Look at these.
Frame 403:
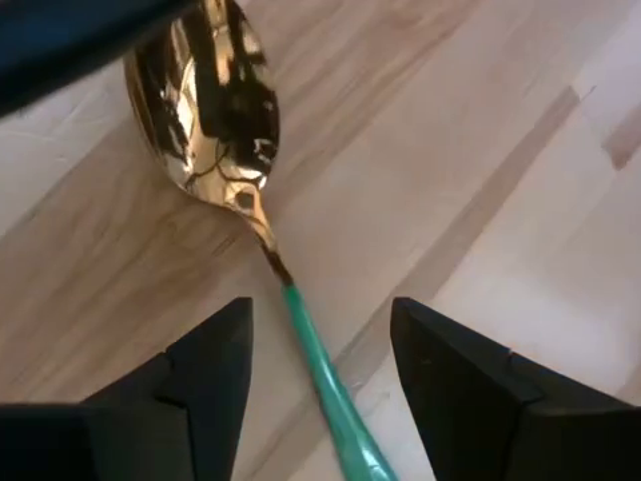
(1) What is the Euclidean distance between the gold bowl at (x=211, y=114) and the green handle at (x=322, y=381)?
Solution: 8.9 cm
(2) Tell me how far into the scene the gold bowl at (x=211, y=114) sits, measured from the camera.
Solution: 10.2 cm
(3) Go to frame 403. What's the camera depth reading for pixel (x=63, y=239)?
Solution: 10.2 cm
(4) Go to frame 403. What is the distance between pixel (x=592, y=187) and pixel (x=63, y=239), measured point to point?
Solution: 19.5 cm
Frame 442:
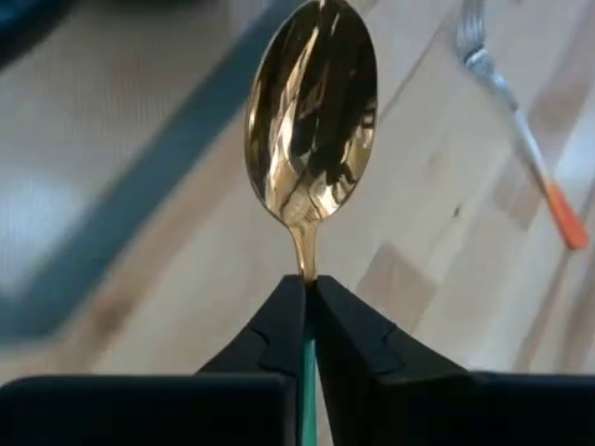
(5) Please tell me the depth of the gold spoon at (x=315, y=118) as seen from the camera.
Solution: 10.1 cm
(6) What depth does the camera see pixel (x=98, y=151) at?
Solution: 18.8 cm
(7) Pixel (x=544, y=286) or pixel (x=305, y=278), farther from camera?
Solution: pixel (x=544, y=286)
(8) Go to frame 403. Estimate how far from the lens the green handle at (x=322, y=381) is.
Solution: 14.0 cm
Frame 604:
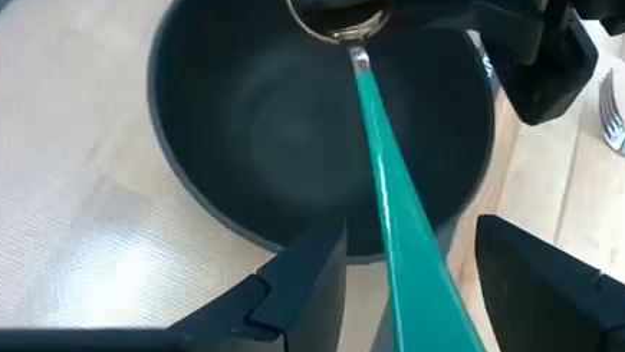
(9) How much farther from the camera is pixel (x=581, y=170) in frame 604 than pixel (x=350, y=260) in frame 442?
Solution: 7.0 cm
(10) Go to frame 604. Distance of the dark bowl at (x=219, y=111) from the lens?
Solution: 23.5 cm
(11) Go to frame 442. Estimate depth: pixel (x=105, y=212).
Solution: 18.5 cm
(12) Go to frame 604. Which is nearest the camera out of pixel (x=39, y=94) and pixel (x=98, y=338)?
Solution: pixel (x=98, y=338)
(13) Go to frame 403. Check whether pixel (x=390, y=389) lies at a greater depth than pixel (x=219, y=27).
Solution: yes
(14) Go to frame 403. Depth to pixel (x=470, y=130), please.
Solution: 15.4 cm
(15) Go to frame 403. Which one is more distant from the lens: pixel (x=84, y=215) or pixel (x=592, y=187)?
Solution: pixel (x=592, y=187)
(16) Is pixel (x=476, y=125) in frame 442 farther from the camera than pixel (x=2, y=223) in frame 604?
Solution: yes
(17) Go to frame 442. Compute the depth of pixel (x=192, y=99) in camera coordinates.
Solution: 21.2 cm
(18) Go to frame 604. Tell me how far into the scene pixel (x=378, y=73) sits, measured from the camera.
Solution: 25.6 cm
